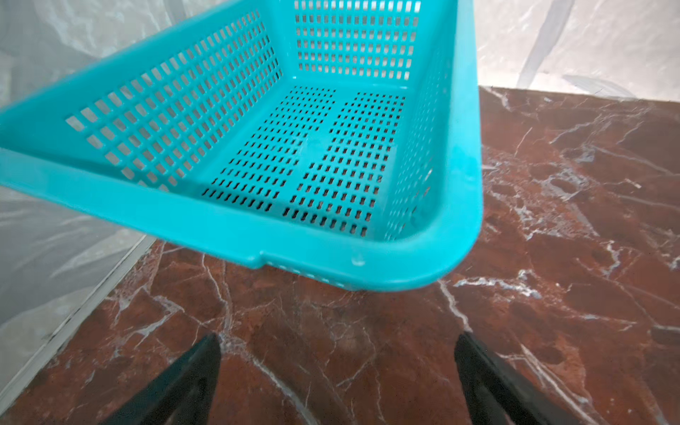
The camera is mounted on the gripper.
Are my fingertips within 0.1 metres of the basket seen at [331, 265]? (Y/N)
Y.

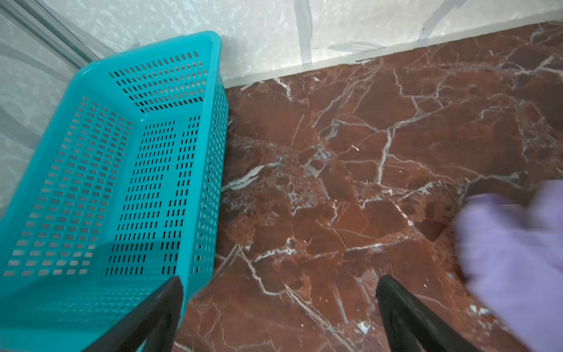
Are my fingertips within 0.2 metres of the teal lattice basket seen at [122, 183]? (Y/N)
N.

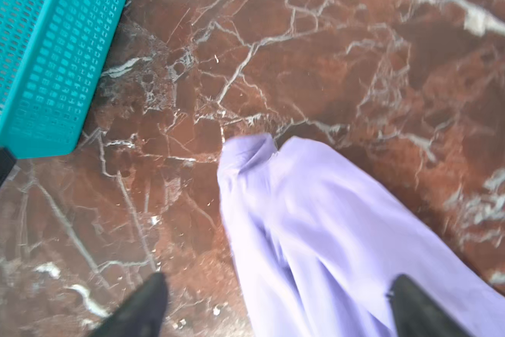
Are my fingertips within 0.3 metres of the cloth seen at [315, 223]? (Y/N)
Y.

